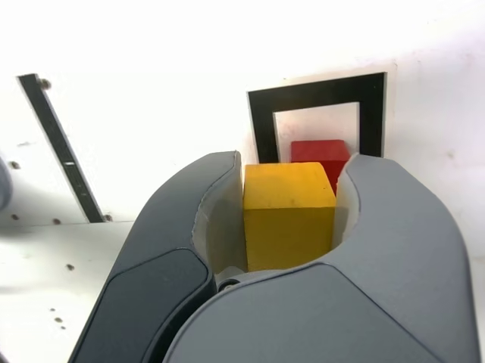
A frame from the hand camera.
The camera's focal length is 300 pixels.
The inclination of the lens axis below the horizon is 61°.
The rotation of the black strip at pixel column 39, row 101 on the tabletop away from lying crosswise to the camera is 79°.
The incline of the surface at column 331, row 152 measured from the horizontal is 88°.
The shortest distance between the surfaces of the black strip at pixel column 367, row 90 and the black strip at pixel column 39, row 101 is 171 millimetres.
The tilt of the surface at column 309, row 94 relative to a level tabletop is 0°.
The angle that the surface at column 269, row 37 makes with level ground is 0°.
